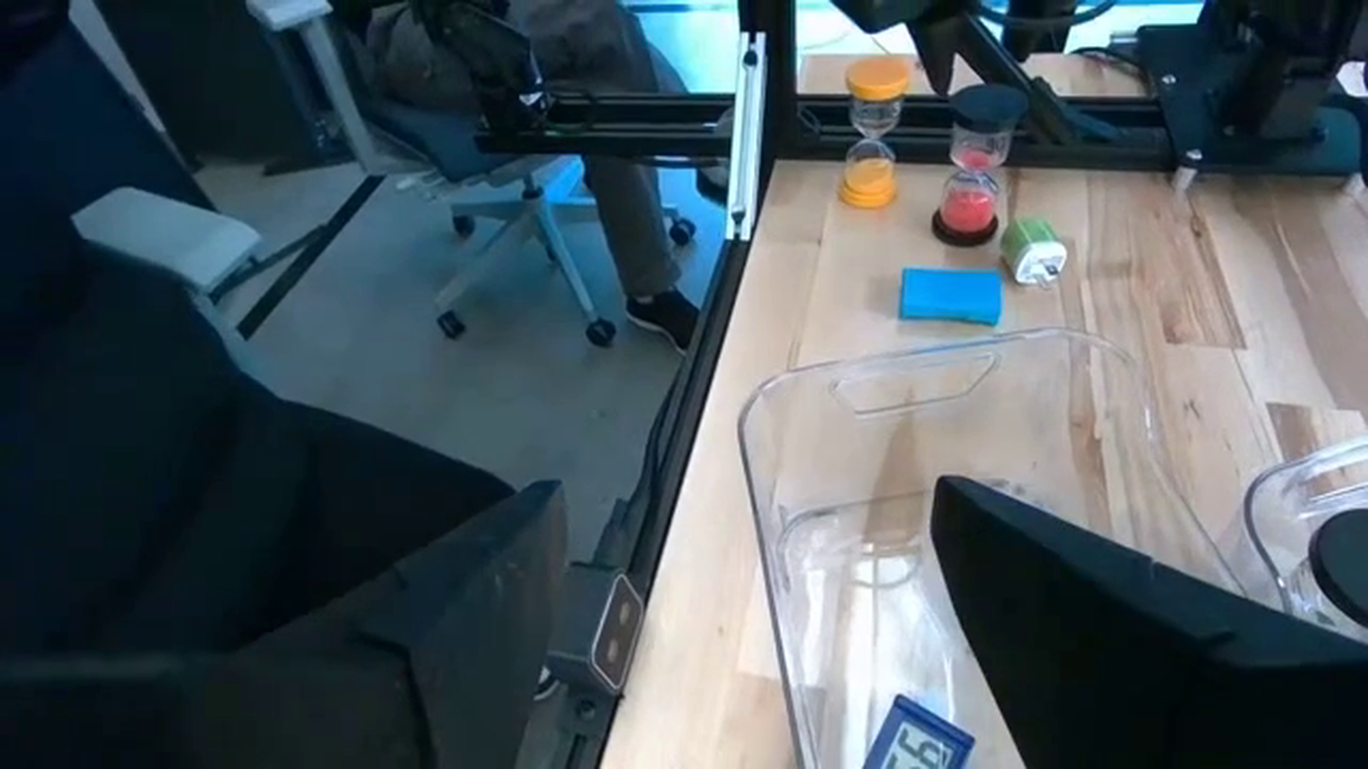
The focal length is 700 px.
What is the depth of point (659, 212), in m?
1.484
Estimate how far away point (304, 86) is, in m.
2.301
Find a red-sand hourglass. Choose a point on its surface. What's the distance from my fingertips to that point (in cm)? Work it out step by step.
Where the fingertips would meet: pixel (763, 504), depth: about 10.9 cm
Red-sand hourglass: pixel (986, 105), depth: about 43.4 cm
Ahead = object depth - fingertip depth = 43.4 - 10.9 = 32.5 cm
Right of the fingertips: about 17.2 cm
Down from the fingertips: about -19.6 cm
Distance = sqrt(ahead^2 + right^2 + down^2) = sqrt(32.5^2 + 17.2^2 + (-19.6)^2) = 41.7 cm
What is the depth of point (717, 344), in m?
0.471
